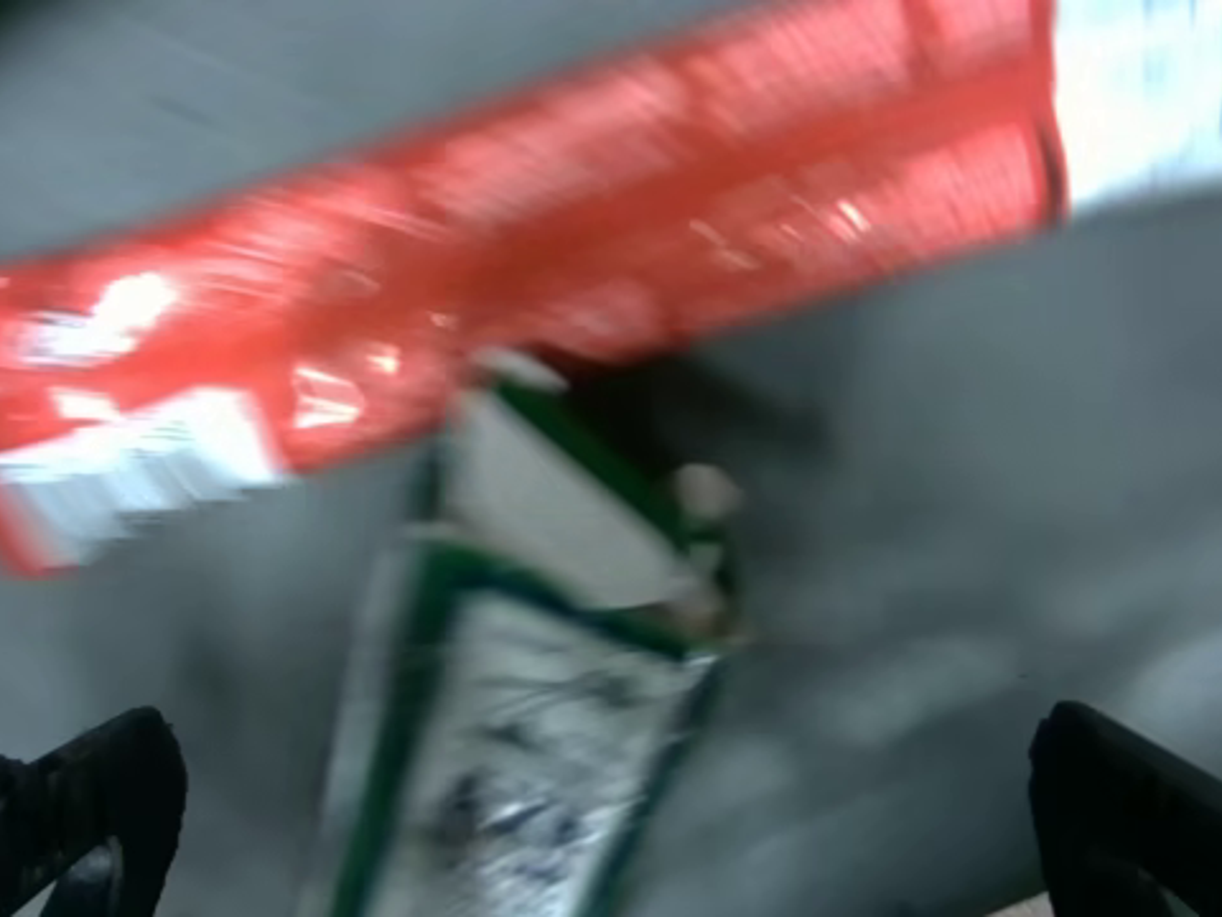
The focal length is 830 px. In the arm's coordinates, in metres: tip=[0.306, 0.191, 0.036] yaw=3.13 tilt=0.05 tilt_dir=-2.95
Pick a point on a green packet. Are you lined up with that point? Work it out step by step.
Green packet: at (520, 569)
Where the gripper would land: (600, 652)
Offset right in the picture ≈ -0.008 m
Offset up in the picture ≈ 0.029 m
Picture right, in the arm's axes = (cos(yaw), sin(yaw)) = (cos(3.13), sin(3.13)) = (-1.000, 0.012)
Picture up, in the arm's axes = (-sin(yaw), cos(yaw)) = (-0.012, -1.000)
Move = offset right × picture right + offset up × picture up = -0.008 × (-1.000, 0.012) + 0.029 × (-0.012, -1.000) = (0.008, -0.029) m
Target = tip + move = (0.306, 0.191) + (0.008, -0.029) = (0.314, 0.162) m
Distance to move = √(0.008² + (-0.029)²) = 0.030 m
Lined up (within 0.02 m)? 0.030 ≥ 0.02, so no
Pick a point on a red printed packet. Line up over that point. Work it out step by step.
Red printed packet: at (793, 154)
Where the gripper would land: (600, 652)
Offset right in the picture ≈ 0.017 m
Offset up in the picture ≈ 0.064 m
Picture right, in the arm's axes = (cos(yaw), sin(yaw)) = (cos(3.13), sin(3.13)) = (-1.000, 0.012)
Picture up, in the arm's axes = (-sin(yaw), cos(yaw)) = (-0.012, -1.000)
Move = offset right × picture right + offset up × picture up = 0.017 × (-1.000, 0.012) + 0.064 × (-0.012, -1.000) = (-0.018, -0.064) m
Target = tip + move = (0.306, 0.191) + (-0.018, -0.064) = (0.288, 0.127) m
Distance to move = √((-0.018)² + (-0.064)²) = 0.066 m
Lined up before the move (within 0.02 m)? 0.066 ≥ 0.02, so no
